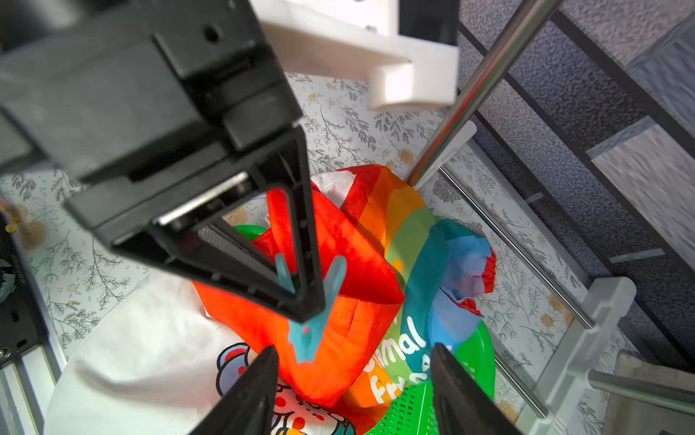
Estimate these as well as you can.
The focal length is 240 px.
Prompt: in terms of distance from the camera, is the green tray at pixel (411, 419) farther or closer than the teal clothespin at pixel (305, 337)?
Response: farther

Prompt: which direction does the teal clothespin at pixel (305, 337) need to be dragged to reach the green tray at pixel (411, 419), right or left?
Response: right

Prompt: Say whether the green tray at pixel (411, 419) appears up or down from the teal clothespin at pixel (305, 337) in the image.
Response: down

